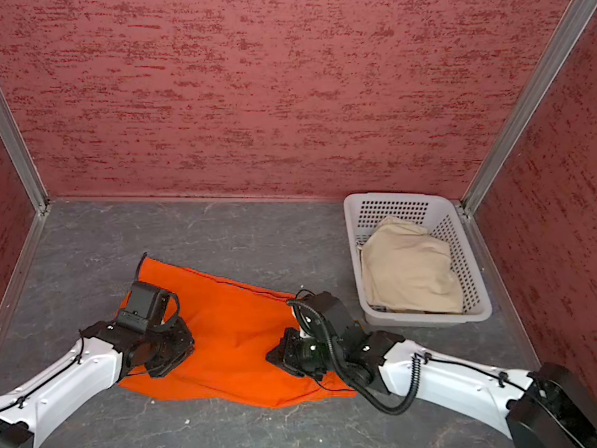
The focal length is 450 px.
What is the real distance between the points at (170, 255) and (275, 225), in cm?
28.7
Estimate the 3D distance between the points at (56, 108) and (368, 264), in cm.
81.3
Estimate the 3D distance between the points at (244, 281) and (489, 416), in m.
0.628
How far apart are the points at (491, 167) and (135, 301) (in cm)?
96.6
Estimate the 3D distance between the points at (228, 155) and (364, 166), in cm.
35.9
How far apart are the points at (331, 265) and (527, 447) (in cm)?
66.8
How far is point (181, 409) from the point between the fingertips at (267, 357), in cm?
20.0
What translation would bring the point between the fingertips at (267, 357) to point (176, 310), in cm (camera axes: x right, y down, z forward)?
-15.9, -10.6, -11.1
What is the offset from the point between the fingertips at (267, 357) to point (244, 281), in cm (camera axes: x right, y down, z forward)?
-4.0, -12.9, 20.7
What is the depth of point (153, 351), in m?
0.727
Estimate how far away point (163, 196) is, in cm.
127.6
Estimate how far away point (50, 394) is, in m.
0.497
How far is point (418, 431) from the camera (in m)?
0.857
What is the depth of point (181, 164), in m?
1.182
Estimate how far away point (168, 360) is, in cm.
77.7
